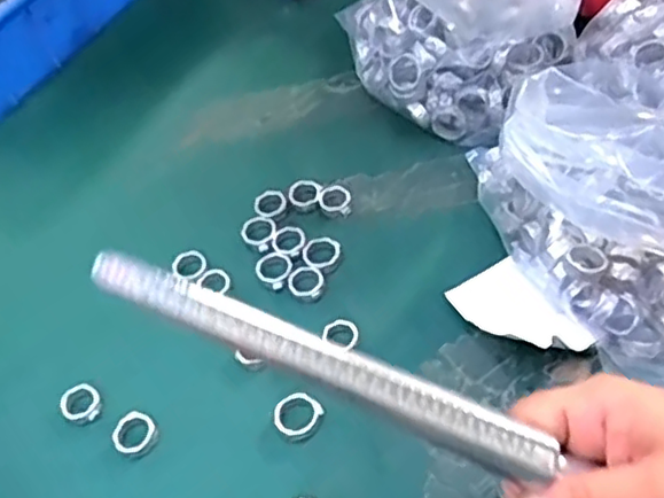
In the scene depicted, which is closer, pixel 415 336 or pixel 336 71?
pixel 415 336

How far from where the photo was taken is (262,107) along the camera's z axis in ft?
1.758

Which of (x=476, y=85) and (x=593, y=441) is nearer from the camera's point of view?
(x=593, y=441)

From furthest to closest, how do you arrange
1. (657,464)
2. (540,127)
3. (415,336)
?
(415,336)
(540,127)
(657,464)

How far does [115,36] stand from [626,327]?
459mm

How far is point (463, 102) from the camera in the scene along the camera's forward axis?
485 mm

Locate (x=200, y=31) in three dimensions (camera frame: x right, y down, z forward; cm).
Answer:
(-10.6, -17.5, 59.9)

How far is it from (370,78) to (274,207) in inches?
4.64

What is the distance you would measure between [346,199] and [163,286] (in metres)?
0.233

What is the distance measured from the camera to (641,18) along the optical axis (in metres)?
0.423

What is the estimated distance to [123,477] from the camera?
382mm

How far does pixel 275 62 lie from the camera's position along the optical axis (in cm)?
56.3

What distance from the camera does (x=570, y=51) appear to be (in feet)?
1.507

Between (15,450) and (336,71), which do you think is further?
(336,71)

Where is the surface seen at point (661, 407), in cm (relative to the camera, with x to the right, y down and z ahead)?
(12.4, 6.0, 27.1)

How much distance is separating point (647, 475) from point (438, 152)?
0.267 m

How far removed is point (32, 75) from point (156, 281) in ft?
1.258

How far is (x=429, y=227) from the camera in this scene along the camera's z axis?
17.74 inches

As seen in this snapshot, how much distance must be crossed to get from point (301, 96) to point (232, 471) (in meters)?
0.272

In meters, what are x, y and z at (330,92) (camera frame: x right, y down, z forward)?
(-0.001, -0.111, 0.523)

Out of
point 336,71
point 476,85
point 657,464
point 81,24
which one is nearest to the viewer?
point 657,464

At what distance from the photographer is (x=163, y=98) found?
1.847 feet

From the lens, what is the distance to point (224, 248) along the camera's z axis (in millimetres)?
455
